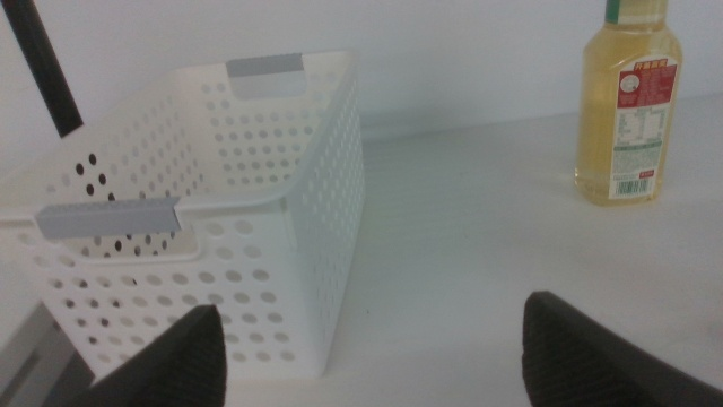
On which side should I place a label so it sits over the dustbin, left or right? Answer: left
Turning the photo upside down by spinning it 180 degrees, on which side would the juice bottle @ [629, 107] appear, left or right? Answer: left
Reading the camera's view from left to right, is the gripper reached after the dustbin? Answer: yes
Ranked by vertical place in the image, with rank 1 nearest the top edge, which of the juice bottle @ [629, 107] or the dustbin has the lower-numbered rank? Answer: the juice bottle
Which of the dustbin or the juice bottle @ [629, 107] survives longer if the picture is cropped downward from its top? Answer: the dustbin
